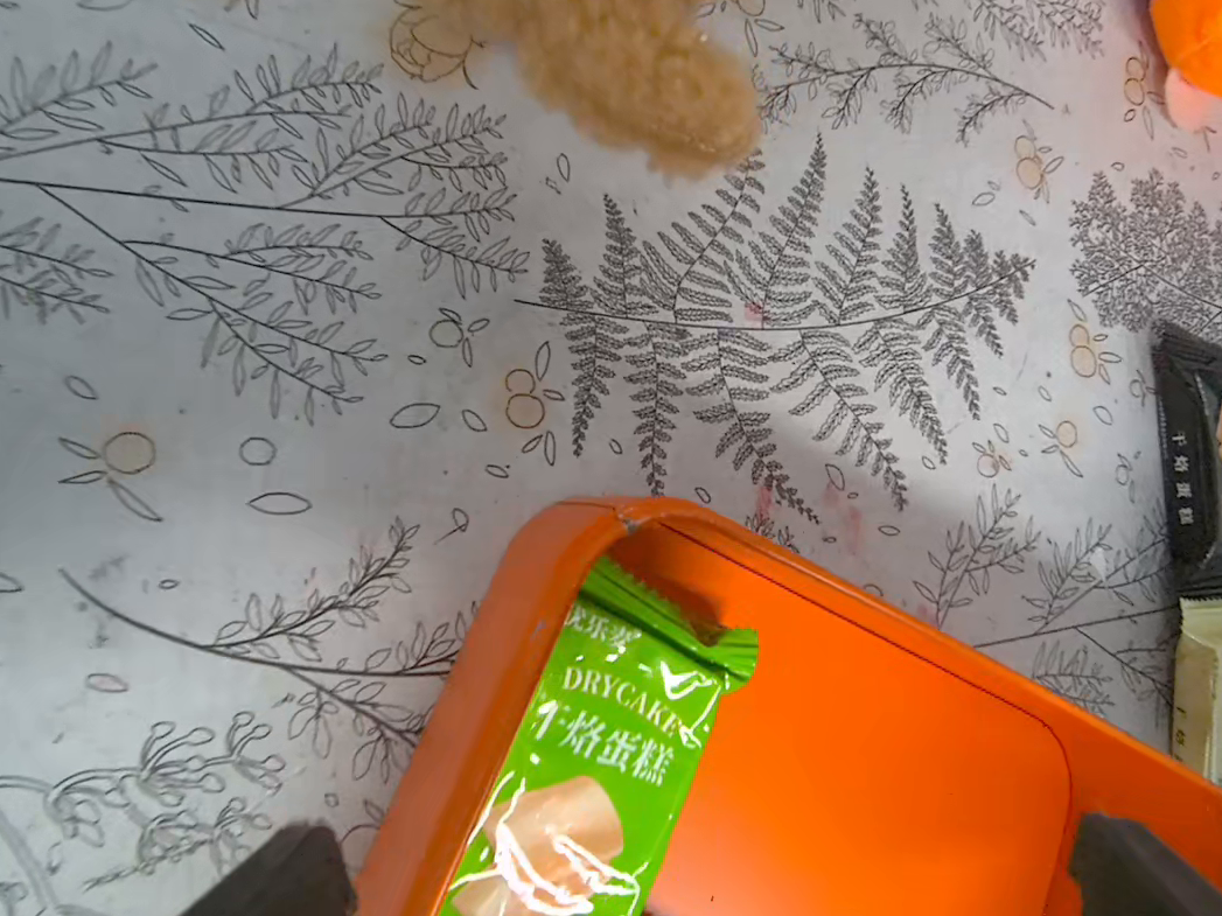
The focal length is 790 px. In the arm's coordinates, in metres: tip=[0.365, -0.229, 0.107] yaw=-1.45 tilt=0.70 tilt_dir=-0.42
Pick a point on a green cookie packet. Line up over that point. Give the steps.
Green cookie packet: at (598, 771)
Spot straight below the gripper: (565, 728)
Gap right in the image ≈ 0.007 m
Gap up in the image ≈ -0.008 m
Image right, in the arm's axes = (cos(yaw), sin(yaw)) = (cos(-1.45), sin(-1.45)) = (0.121, -0.993)
Image up, in the arm's axes = (-sin(yaw), cos(yaw)) = (0.993, 0.121)
Move = gap right * image right + gap up * image up = 0.007 * (0.121, -0.993) + (-0.008) * (0.993, 0.121) = (-0.007, -0.008) m
New position = tip + move = (0.365, -0.229) + (-0.007, -0.008) = (0.358, -0.237) m
Length of the move = sqrt((-0.007)^2 + (-0.008)^2) = 0.011 m
Lined up to begin with (within 0.02 m)? 0.011 < 0.02, so yes
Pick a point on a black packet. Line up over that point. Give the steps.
Black packet: at (1220, 392)
Spot straight below the gripper: (565, 728)
Gap right in the image ≈ 0.223 m
Gap up in the image ≈ 0.074 m
Image right, in the arm's axes = (cos(yaw), sin(yaw)) = (cos(-1.45), sin(-1.45)) = (0.121, -0.993)
Image up, in the arm's axes = (-sin(yaw), cos(yaw)) = (0.993, 0.121)
Move = gap right * image right + gap up * image up = 0.223 * (0.121, -0.993) + 0.074 * (0.993, 0.121) = (0.100, -0.212) m
New position = tip + move = (0.365, -0.229) + (0.100, -0.212) = (0.465, -0.441) m
Length of the move = sqrt(0.100^2 + (-0.212)^2) = 0.234 m
Lined up to begin with (within 0.02 m)? 0.234 >= 0.02, so no
